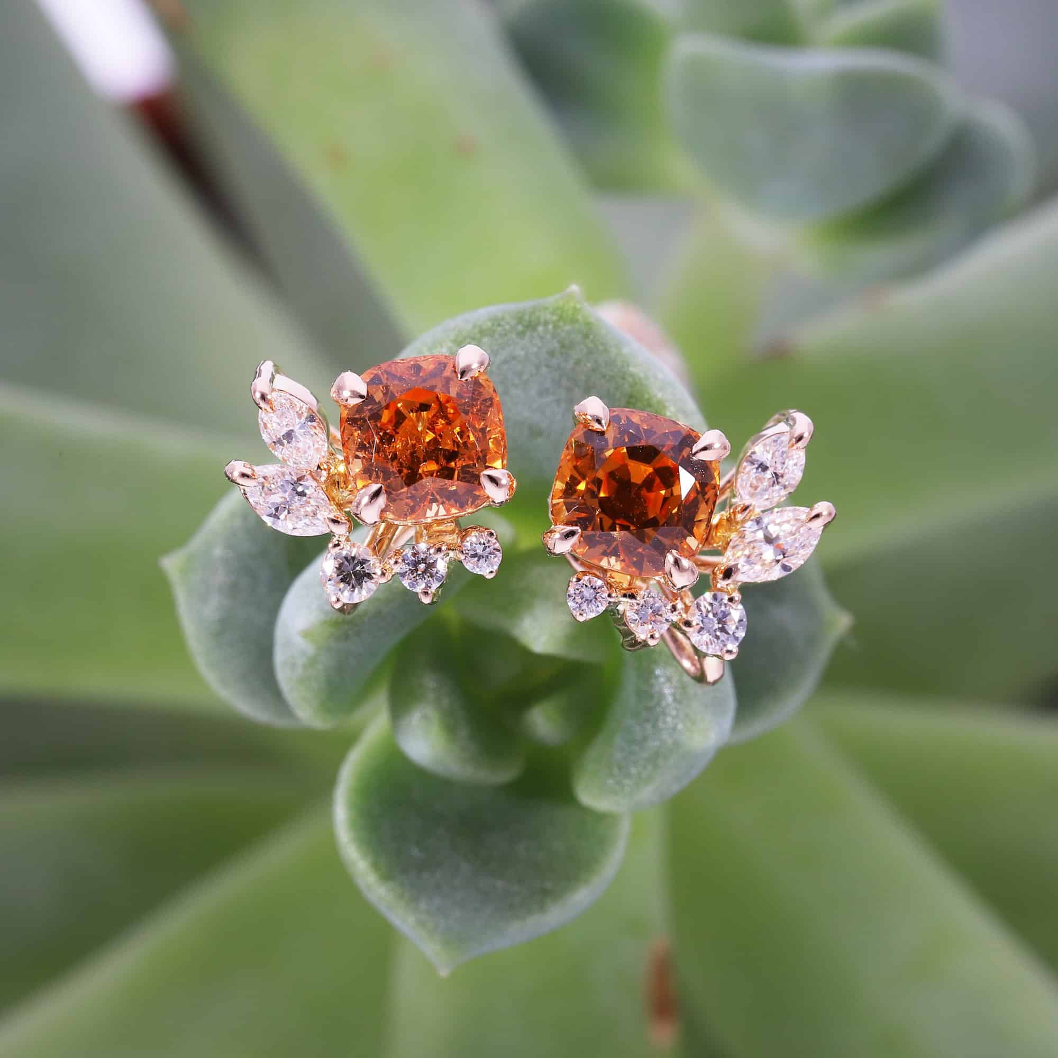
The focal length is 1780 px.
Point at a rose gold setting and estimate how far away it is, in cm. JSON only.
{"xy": [654, 504], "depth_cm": 7.4}
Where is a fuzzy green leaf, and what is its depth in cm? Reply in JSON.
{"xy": [470, 851], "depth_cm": 7.6}
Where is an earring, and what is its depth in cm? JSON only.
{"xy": [385, 470], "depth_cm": 7.5}
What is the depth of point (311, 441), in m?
0.075
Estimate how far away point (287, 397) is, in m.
0.074
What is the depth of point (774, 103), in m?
0.102
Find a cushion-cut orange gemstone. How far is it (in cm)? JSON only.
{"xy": [634, 492], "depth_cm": 7.4}
